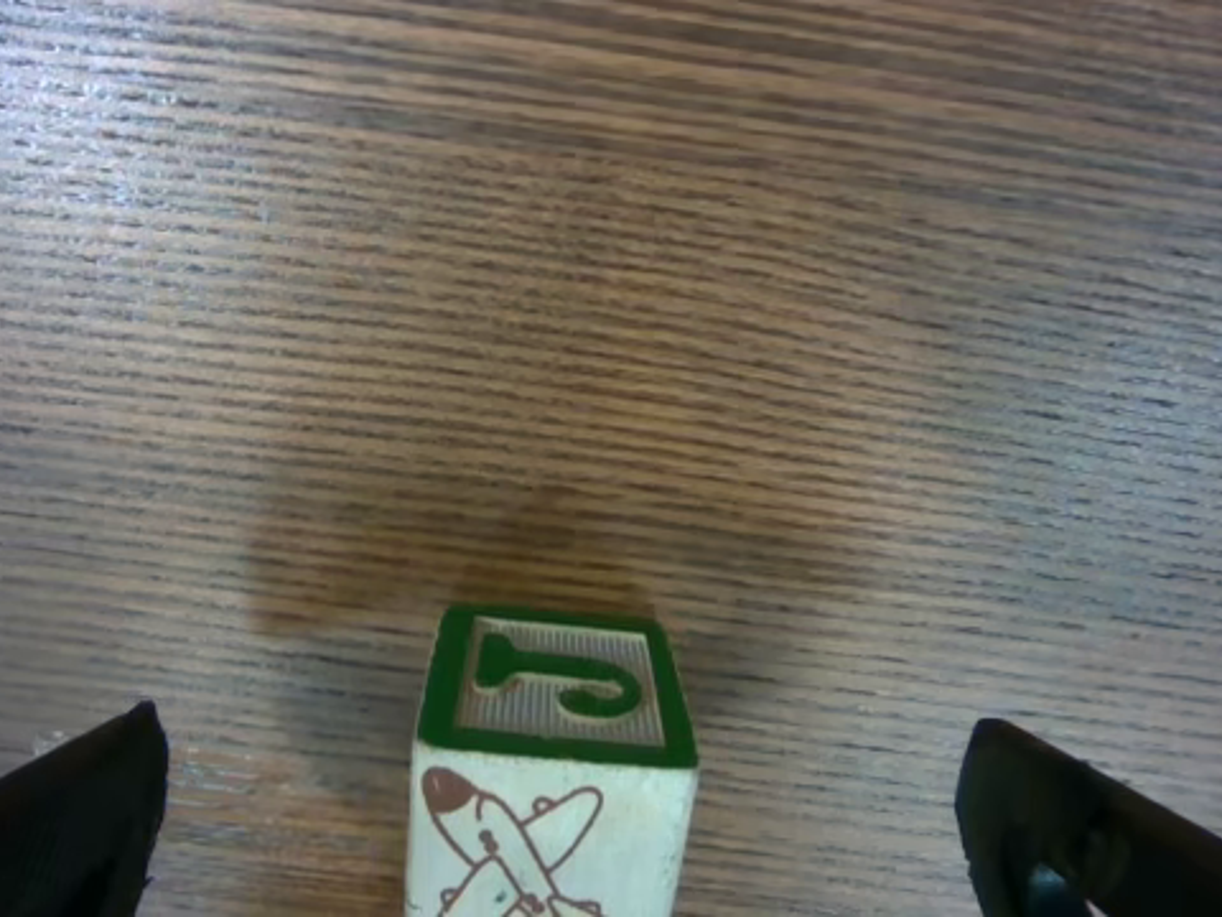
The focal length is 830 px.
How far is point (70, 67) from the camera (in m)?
0.091
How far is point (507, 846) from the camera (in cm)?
8.5
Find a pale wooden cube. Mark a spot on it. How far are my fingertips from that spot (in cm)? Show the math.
Where the fingertips would meet: pixel (560, 760), depth ≈ 9.5 cm
Pale wooden cube: pixel (556, 737), depth ≈ 8.4 cm
Ahead = object depth - fingertip depth = 8.4 - 9.5 = -1.1 cm
Right of the fingertips ≈ 0.0 cm
Down from the fingertips ≈ -0.6 cm
Total distance = sqrt(ahead^2 + right^2 + down^2) = sqrt((-1.1)^2 + 0.0^2 + (-0.6)^2) = 1.3 cm
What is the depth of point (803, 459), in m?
0.106
